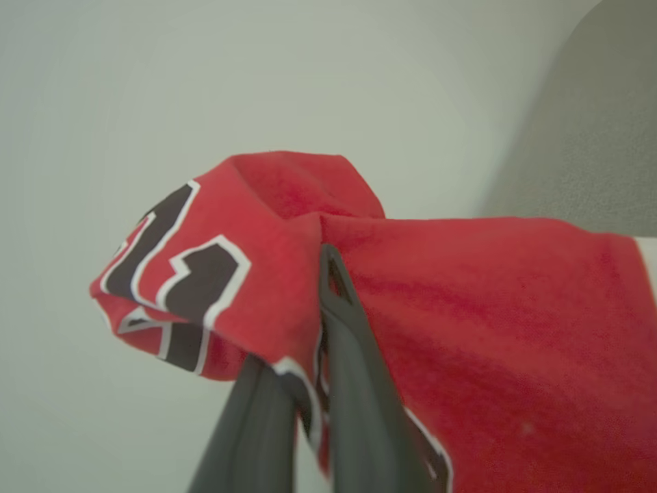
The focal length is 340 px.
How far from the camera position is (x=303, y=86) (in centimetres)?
41.6

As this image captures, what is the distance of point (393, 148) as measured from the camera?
1.500 ft

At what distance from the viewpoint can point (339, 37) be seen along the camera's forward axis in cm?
42.8

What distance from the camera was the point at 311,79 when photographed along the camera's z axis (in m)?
0.418

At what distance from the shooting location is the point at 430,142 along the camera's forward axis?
1.563ft

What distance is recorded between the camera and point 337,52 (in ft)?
1.401

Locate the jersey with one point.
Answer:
[475, 322]

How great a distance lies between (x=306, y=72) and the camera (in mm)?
415

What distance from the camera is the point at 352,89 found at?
1.432 ft
